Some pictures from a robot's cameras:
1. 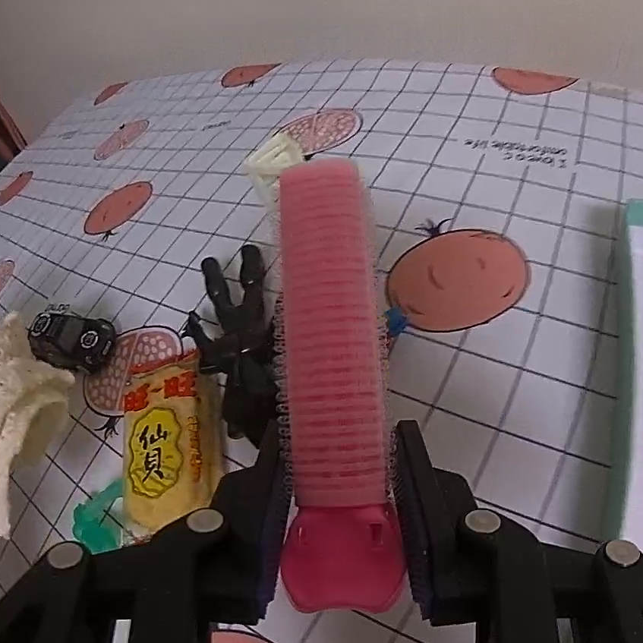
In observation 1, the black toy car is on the left.
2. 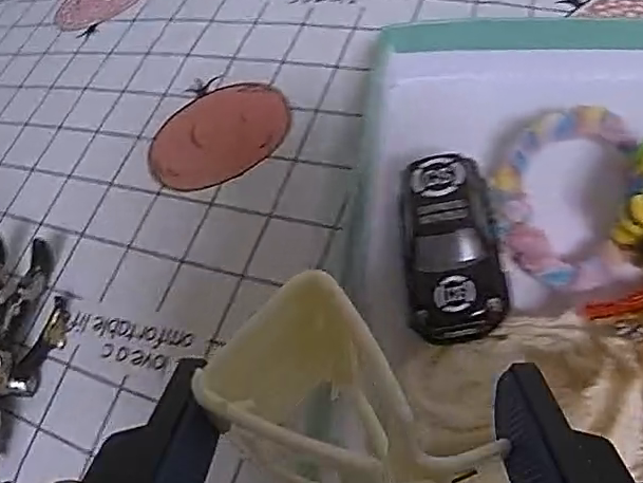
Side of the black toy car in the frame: right.
